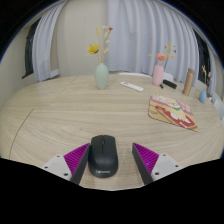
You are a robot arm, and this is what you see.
<question>How far away from the viewer does the spot at (139,113) sit? A rough figure will do.</question>
<answer>About 30 cm.</answer>
<question>What depth does the camera see the table at (60,115) at? A rough figure will do.</question>
<answer>About 28 cm.</answer>
<question>Is the spot at (84,127) less than 41 cm away from where the picture was taken? Reply YES or NO.</question>
<answer>YES</answer>
<question>How far does the spot at (50,108) lie from the point of view of this shot? A rough figure will do.</question>
<answer>32 cm from the camera.</answer>
